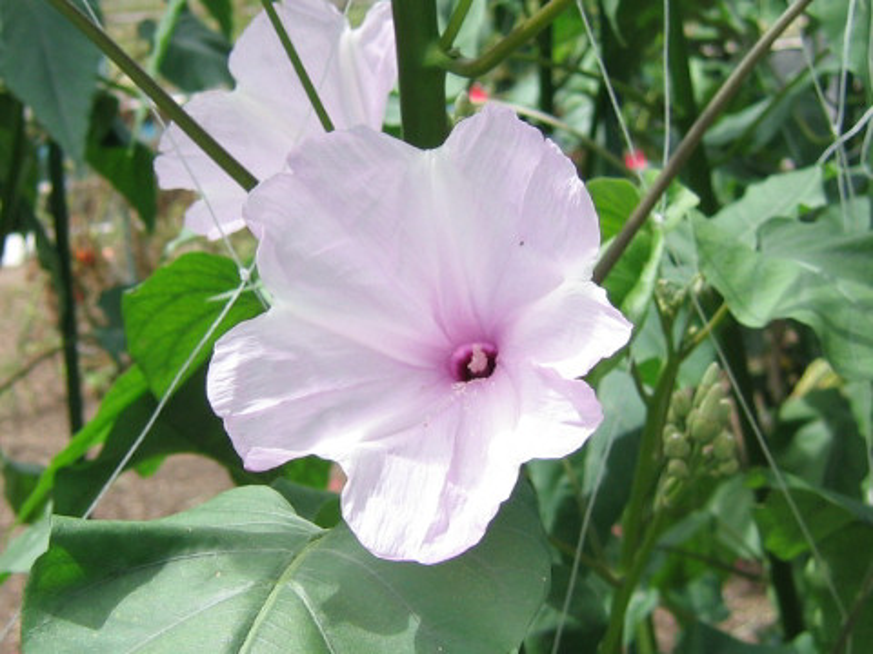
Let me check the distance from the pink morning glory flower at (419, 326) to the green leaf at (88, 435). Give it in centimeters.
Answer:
Roughly 15.3 centimeters.
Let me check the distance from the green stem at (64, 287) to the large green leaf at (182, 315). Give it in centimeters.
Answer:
Roughly 21.5 centimeters.
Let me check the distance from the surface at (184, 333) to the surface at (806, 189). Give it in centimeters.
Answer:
Roughly 17.2 centimeters.
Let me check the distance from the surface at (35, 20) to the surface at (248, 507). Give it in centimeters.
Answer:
Roughly 21.6 centimeters.
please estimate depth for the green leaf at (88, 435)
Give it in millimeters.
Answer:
It's roughly 500 millimeters from the lens.
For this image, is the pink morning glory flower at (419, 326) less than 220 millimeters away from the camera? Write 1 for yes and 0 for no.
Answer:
0
